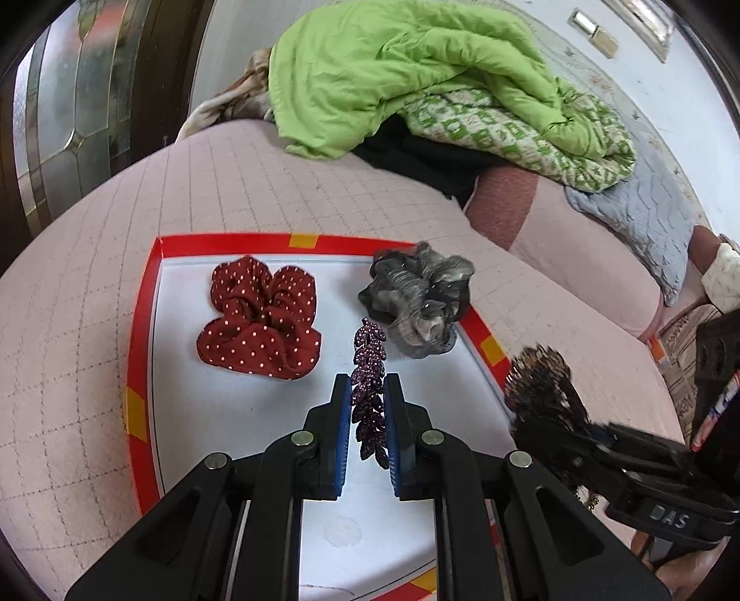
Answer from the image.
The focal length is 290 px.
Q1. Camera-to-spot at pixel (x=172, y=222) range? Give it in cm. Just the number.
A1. 22.5

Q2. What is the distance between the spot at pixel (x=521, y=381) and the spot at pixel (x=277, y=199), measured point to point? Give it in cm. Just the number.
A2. 31.1

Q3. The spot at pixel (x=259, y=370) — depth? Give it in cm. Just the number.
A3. 14.9

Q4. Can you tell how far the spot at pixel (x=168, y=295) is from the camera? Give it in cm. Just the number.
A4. 17.0

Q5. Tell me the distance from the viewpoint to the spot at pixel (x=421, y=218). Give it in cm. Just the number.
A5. 40.3

